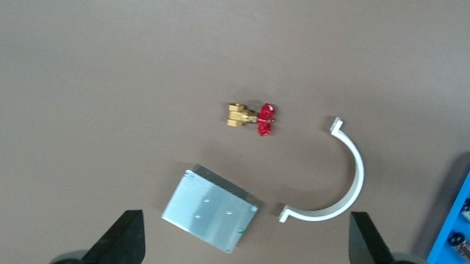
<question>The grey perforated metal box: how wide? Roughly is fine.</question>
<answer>It measures about 131 millimeters.</answer>
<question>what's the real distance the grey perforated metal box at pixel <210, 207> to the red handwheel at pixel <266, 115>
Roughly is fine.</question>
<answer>approx 182 millimeters</answer>
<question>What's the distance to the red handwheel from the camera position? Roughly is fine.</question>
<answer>Around 535 millimeters.</answer>
